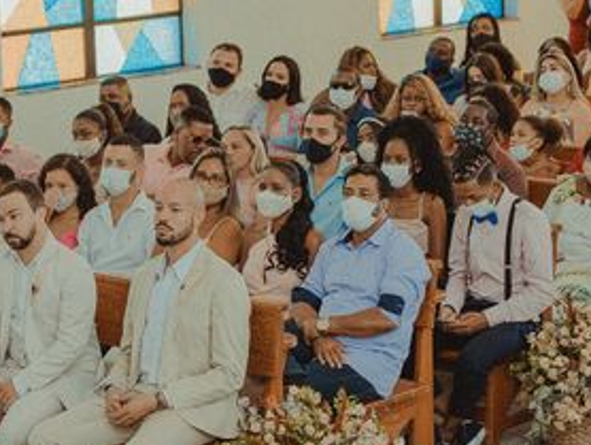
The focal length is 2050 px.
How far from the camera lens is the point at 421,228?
8.52m

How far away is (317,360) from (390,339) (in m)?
0.29

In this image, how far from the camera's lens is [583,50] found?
14.4 m

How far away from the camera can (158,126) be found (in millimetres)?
13155

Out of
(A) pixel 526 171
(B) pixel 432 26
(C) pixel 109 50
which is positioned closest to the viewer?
(A) pixel 526 171

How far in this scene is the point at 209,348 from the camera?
22.9ft

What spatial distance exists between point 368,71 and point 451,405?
388 cm

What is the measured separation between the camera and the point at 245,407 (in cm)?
703

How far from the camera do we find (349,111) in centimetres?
1087

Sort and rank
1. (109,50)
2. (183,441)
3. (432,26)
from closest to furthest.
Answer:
(183,441), (109,50), (432,26)

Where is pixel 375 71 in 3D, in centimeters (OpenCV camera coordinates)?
(46, -86, 1176)

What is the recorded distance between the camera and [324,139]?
884cm

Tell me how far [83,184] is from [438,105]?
2.27 m

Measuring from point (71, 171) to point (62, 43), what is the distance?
466cm

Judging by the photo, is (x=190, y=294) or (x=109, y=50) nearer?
(x=190, y=294)

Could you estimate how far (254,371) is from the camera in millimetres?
7234

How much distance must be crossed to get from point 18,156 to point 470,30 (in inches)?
163

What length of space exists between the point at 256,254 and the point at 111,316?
819 millimetres

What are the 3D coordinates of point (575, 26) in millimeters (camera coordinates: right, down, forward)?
(1993, -1394, 14665)

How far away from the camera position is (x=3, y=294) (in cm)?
750

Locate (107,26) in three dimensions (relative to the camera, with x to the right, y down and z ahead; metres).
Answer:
(-1.20, -1.25, 13.09)

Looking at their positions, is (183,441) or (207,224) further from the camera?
(207,224)

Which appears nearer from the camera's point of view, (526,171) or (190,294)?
(190,294)
